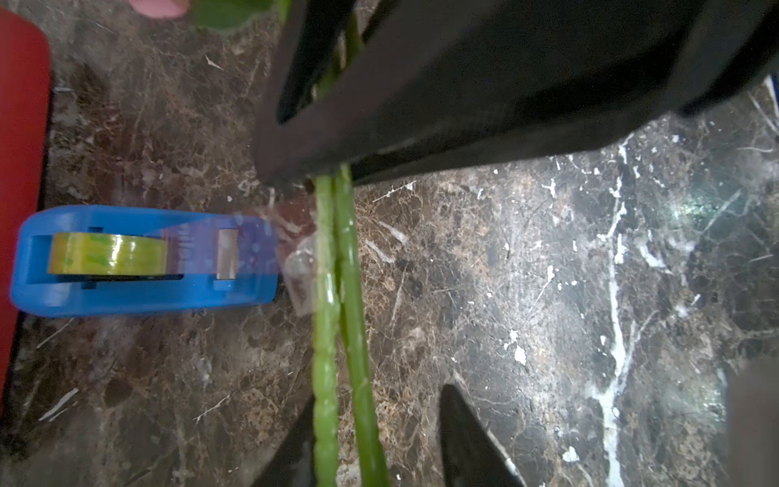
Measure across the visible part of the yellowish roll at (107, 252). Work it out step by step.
Real span: about 1.8 cm
Edge pixels: (107, 275), (108, 234)
Span in the image = sqrt((108 - 107)^2 + (275 - 234)^2) = 41 px
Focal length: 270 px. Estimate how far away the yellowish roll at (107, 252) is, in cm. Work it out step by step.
Depth = focal length * real span / span in the image = 270 * 1.8 / 41 = 11.9 cm
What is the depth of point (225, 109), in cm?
20.2
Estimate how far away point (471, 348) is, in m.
0.180
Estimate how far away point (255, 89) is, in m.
0.205
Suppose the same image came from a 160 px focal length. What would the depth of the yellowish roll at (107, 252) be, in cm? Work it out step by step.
Depth = focal length * real span / span in the image = 160 * 1.8 / 41 = 7.0 cm
